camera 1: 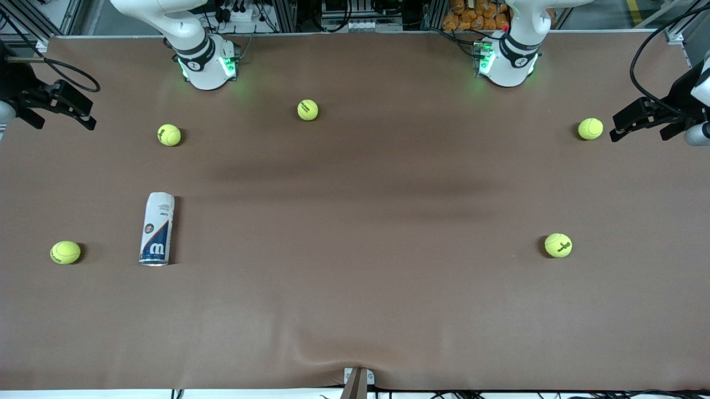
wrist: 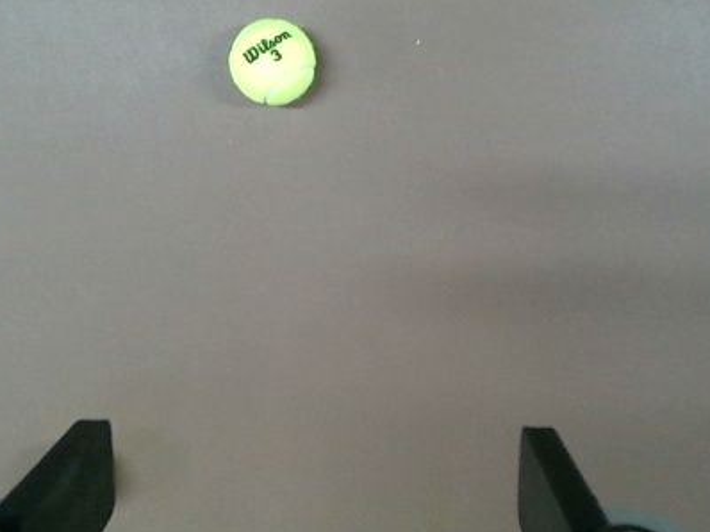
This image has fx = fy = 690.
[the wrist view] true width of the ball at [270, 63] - 7 centimetres
